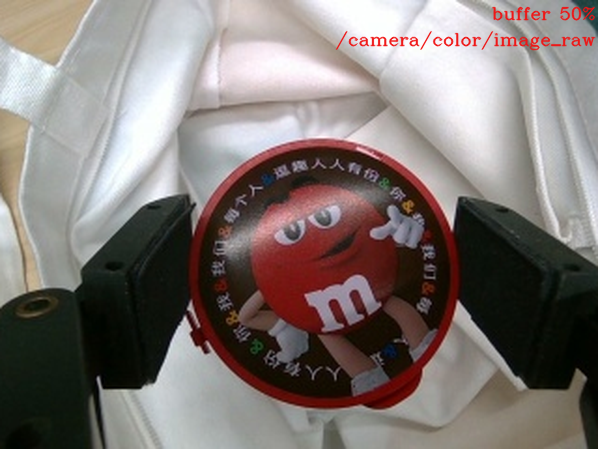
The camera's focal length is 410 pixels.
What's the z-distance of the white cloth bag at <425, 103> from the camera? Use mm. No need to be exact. 199
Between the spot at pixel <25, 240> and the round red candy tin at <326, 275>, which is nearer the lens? round red candy tin at <326, 275>
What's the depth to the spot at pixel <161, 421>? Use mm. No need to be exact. 155
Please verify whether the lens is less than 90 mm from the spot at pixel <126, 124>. No
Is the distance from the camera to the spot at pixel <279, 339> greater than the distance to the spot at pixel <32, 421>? Yes
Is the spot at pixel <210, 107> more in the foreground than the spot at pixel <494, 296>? No
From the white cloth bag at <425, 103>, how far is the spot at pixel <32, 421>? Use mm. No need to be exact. 197
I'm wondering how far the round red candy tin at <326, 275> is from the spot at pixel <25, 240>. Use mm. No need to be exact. 227
